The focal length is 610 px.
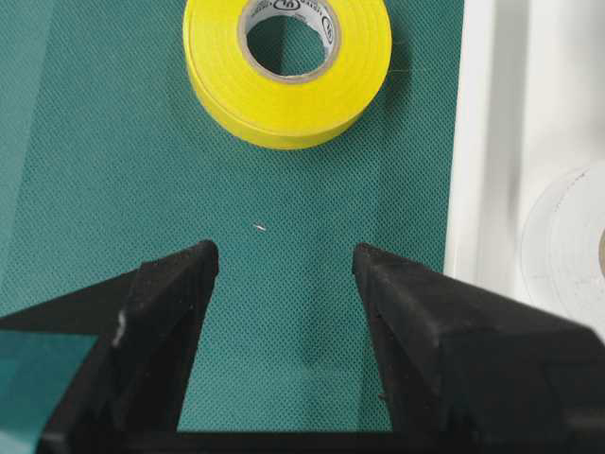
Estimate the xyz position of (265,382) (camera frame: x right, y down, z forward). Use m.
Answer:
(-0.012, 0.052, 0.218)

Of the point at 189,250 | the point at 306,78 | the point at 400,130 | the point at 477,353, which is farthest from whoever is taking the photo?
the point at 400,130

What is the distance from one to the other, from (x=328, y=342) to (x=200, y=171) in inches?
3.06

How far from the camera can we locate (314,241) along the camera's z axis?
227 mm

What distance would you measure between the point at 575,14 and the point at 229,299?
0.588ft

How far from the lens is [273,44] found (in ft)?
0.768

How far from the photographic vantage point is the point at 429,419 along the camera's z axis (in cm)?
11.9

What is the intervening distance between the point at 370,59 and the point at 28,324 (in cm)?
16.2

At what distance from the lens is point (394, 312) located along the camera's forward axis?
0.120 metres

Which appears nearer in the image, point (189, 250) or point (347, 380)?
point (189, 250)

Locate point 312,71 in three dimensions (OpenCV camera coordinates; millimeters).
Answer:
(5, -57, 215)

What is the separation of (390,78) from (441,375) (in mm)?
166

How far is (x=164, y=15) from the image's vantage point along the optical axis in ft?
0.755

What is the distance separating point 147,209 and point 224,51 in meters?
0.062

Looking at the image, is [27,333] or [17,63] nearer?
[27,333]

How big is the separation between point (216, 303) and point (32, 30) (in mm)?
119

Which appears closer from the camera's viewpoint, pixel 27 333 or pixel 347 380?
pixel 27 333

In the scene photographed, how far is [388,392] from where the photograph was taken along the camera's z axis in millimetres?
128

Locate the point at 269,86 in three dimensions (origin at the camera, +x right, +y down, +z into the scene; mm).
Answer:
(-10, -52, 212)

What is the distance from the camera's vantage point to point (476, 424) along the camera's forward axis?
0.263 ft

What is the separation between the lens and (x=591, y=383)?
0.260ft

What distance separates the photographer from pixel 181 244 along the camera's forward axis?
0.221m

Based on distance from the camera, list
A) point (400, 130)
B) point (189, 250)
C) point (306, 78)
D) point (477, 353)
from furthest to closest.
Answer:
1. point (400, 130)
2. point (306, 78)
3. point (189, 250)
4. point (477, 353)
